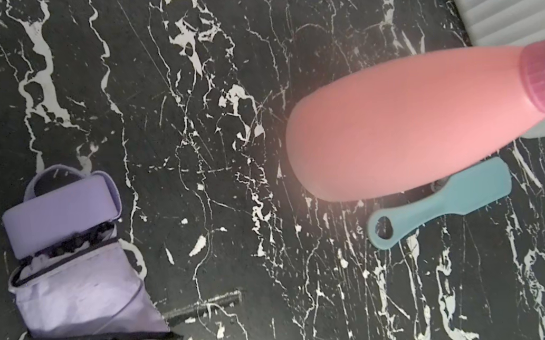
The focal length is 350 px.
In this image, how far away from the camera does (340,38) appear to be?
327mm

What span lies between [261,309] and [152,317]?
9.5 centimetres

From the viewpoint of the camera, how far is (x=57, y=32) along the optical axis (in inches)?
7.43

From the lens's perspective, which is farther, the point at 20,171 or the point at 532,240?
the point at 532,240

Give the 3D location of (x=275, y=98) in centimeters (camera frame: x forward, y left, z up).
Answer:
(27.6, 0.1, 5.1)

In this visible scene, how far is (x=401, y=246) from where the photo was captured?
328mm

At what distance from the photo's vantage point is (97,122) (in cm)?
19.5

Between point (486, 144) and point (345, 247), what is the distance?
0.402ft

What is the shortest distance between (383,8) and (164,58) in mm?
233

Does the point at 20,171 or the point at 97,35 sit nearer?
the point at 20,171

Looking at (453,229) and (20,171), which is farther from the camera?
(453,229)

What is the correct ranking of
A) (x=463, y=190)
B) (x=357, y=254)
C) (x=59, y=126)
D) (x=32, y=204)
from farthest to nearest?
(x=463, y=190)
(x=357, y=254)
(x=59, y=126)
(x=32, y=204)

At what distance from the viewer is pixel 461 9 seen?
16.60 inches

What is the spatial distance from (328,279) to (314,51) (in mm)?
170

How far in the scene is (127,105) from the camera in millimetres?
208

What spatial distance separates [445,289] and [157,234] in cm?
26.6

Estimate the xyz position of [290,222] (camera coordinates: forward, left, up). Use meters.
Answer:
(0.266, -0.010, -0.035)

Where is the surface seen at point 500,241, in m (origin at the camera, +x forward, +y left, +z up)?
(0.410, -0.216, -0.066)

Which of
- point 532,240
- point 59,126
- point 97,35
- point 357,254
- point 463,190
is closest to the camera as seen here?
point 59,126

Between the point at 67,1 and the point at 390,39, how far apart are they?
28.7 centimetres

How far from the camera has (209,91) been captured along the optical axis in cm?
24.4

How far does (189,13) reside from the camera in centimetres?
24.4

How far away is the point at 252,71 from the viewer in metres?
0.268
